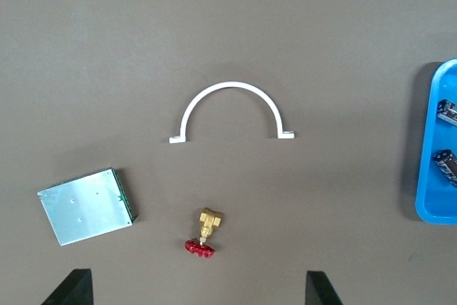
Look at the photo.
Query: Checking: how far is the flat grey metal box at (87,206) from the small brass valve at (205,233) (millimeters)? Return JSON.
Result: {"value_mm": 198}
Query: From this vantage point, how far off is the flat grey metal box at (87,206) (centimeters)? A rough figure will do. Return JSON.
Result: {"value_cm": 59}
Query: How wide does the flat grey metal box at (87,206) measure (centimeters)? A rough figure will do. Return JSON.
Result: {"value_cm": 14}
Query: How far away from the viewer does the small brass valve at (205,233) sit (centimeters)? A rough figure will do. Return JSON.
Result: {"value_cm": 61}
